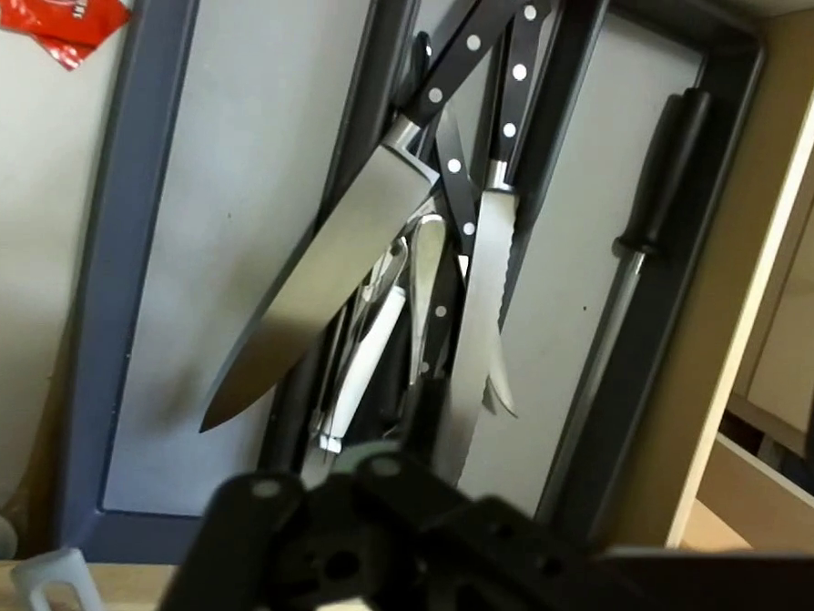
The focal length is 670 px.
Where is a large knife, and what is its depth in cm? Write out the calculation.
Location: (324, 271)
Edge pixels: (340, 199), (393, 238)
Apparent size = sqrt((393 - 340)^2 + (238 - 199)^2) = 66 px
Actual size ≈ 3.7 cm
Distance from the camera = focal length * actual size / apparent size = 670 * 3.7 / 66 = 37.6 cm
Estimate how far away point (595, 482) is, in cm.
50.3
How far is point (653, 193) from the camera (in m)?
0.453
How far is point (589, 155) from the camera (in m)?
0.447
